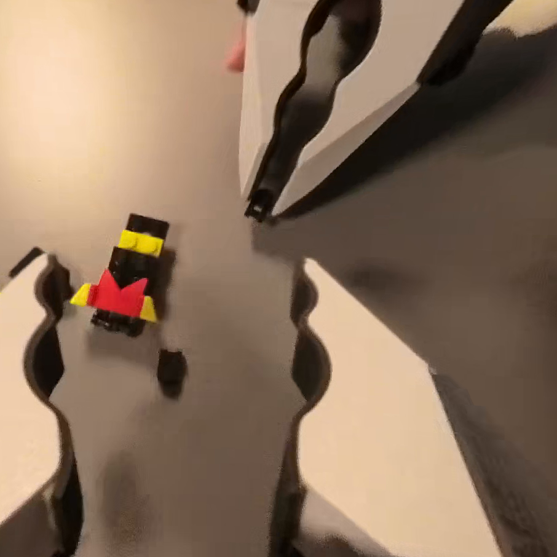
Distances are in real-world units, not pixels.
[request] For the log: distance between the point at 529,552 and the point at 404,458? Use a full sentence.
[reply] From the point at 529,552 to the point at 404,458 it is 1.8 centimetres.
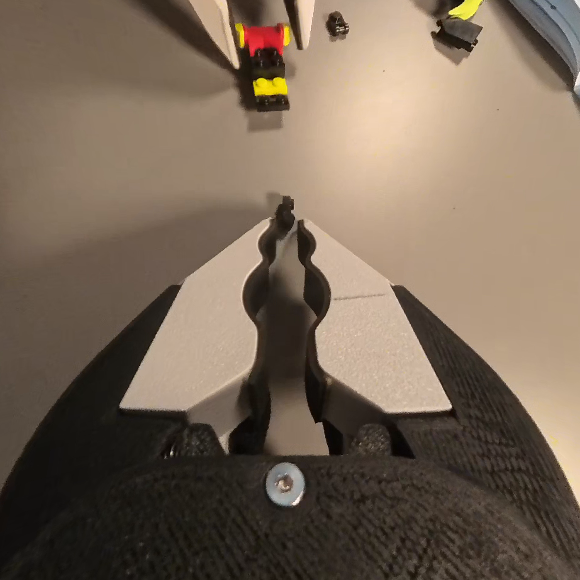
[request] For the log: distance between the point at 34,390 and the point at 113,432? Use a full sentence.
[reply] From the point at 34,390 to the point at 113,432 it is 10.0 centimetres.
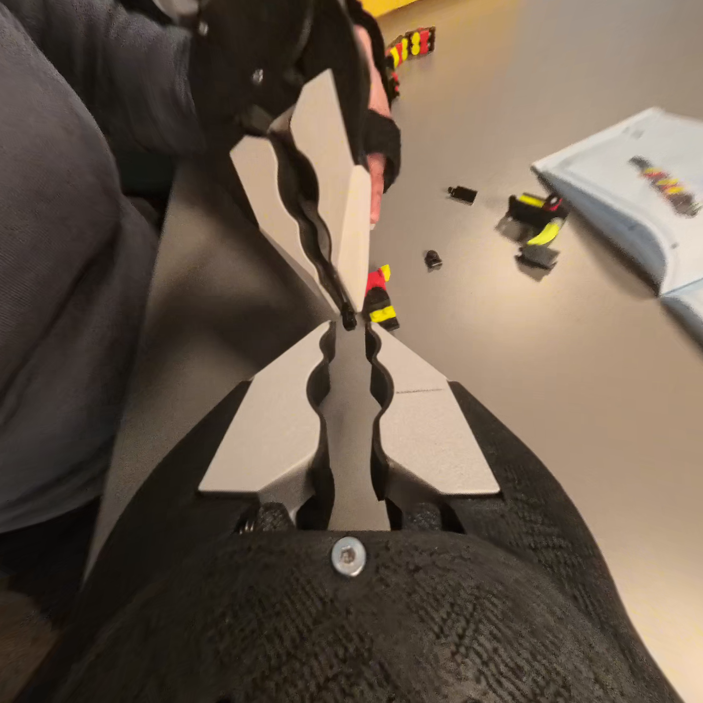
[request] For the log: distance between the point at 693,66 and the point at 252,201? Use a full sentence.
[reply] From the point at 693,66 to the point at 252,201 it is 36.6 centimetres.
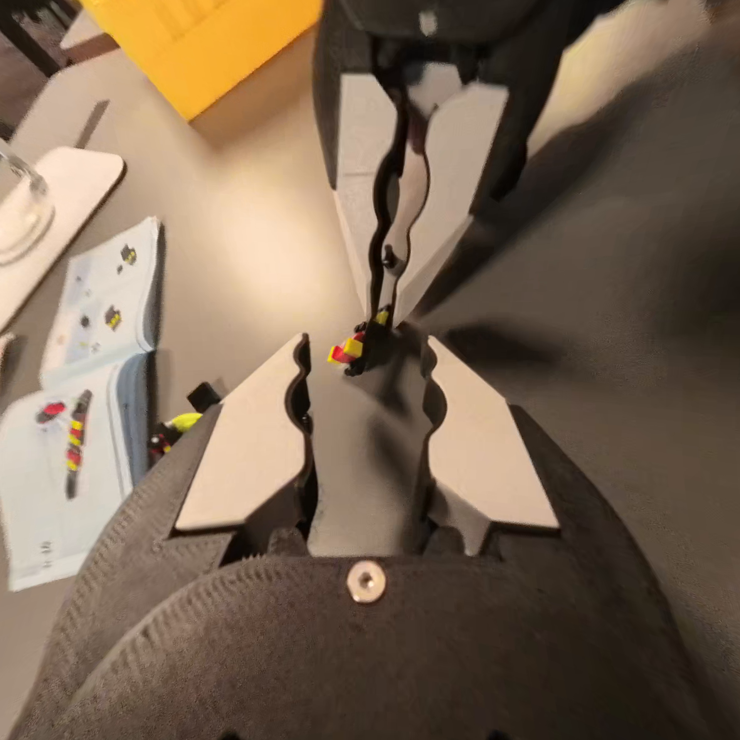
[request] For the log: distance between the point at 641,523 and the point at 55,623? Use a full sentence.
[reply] From the point at 641,523 to the point at 55,623 it is 30.2 centimetres.
